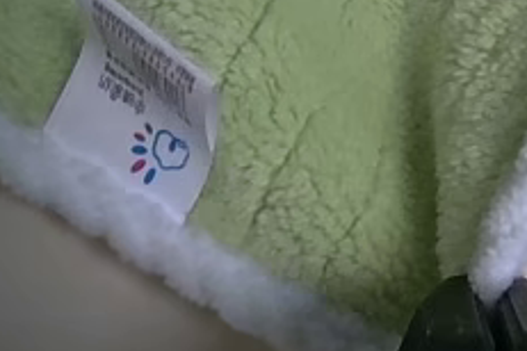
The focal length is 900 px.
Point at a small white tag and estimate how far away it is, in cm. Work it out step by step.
Position in the image: (138, 110)
Opposite edges: (95, 158), (168, 45)
Apparent size = √((168 − 95)² + (158 − 45)²) = 135 px
Real size ≈ 2.0 cm
Depth = focal length × real size ÷ apparent size = 900 × 2.0 ÷ 135 = 13.3 cm
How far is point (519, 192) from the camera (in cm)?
12.6
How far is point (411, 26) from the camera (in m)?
0.145
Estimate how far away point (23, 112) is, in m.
0.131
